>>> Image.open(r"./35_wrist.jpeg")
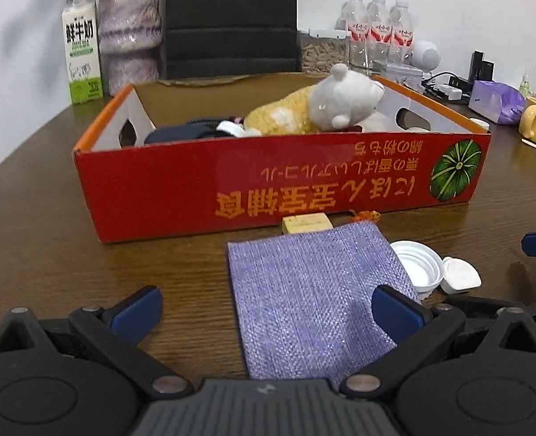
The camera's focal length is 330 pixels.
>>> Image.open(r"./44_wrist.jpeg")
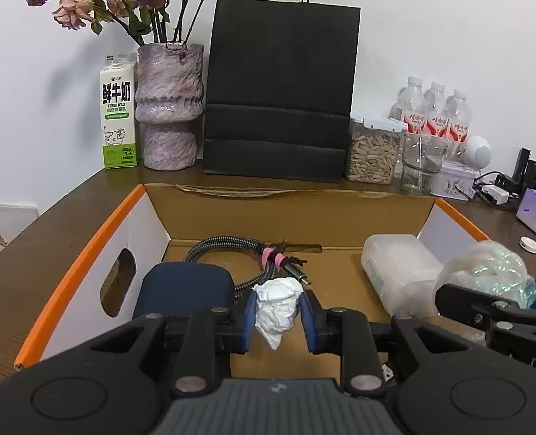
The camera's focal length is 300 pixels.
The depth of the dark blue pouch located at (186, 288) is 0.209 meters.
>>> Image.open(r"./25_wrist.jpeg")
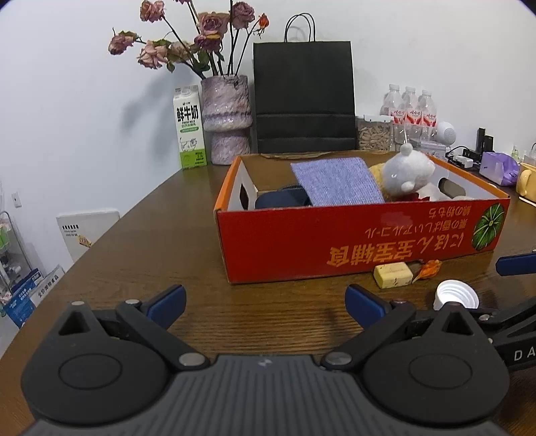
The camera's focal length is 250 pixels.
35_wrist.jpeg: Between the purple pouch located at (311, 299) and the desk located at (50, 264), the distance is 0.183 meters.
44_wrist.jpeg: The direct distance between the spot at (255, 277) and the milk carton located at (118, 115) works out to 0.451 meters.
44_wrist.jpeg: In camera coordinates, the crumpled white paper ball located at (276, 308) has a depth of 0.131 meters.
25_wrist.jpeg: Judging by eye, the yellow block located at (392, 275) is 0.196 meters from the camera.
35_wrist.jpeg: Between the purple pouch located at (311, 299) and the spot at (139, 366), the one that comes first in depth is the spot at (139, 366).
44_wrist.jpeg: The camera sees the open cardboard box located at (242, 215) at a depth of 0.308 meters.
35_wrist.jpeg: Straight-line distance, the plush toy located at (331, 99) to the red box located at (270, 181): 0.103 meters.
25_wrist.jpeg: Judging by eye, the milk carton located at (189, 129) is 0.628 meters from the camera.
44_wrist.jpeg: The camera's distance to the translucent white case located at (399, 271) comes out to 0.233 meters.
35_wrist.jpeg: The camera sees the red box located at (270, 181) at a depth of 0.215 meters.
